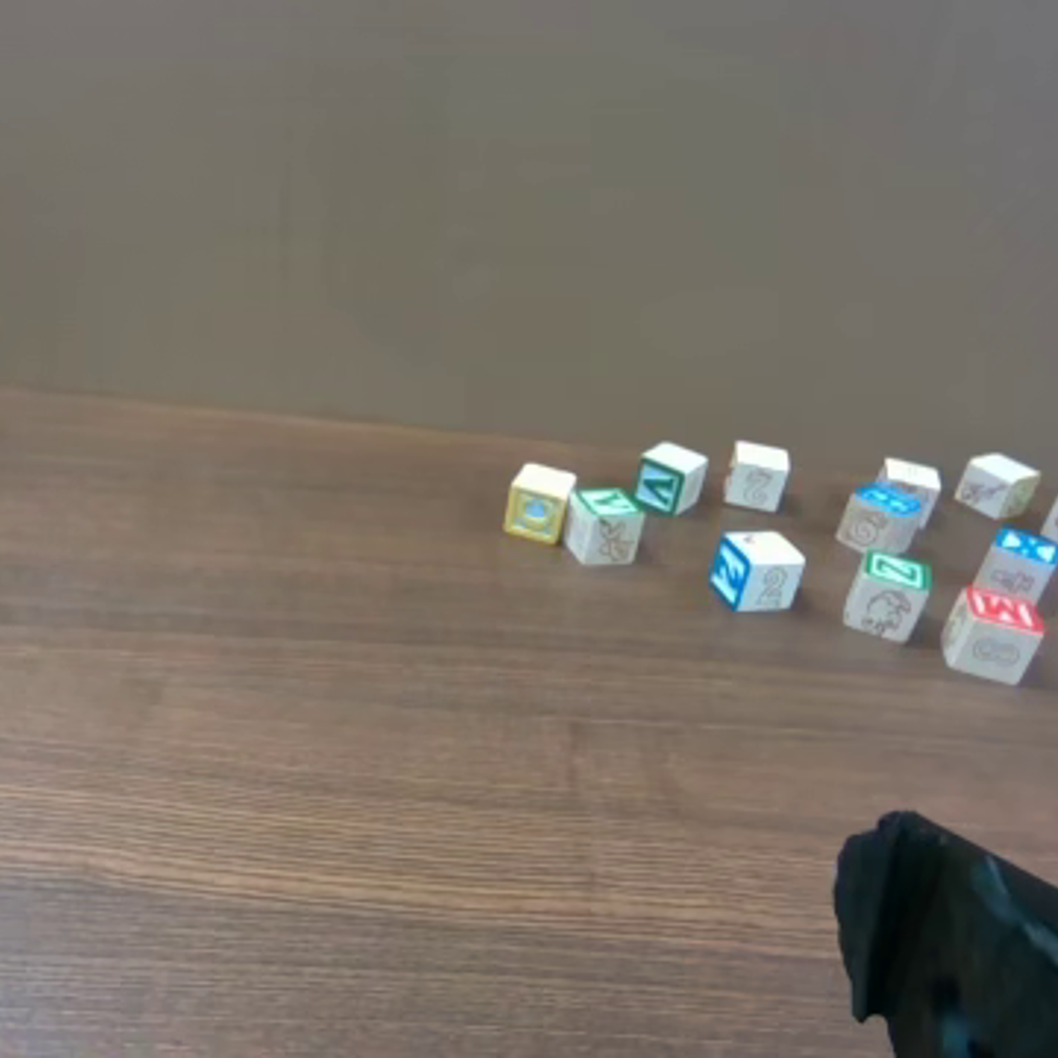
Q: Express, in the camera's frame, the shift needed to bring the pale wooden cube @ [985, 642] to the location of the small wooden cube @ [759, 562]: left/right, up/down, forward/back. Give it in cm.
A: Left: 9.5 cm, up: 3.6 cm and forward: 2.6 cm
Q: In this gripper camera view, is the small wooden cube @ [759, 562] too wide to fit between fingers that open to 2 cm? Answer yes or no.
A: Yes
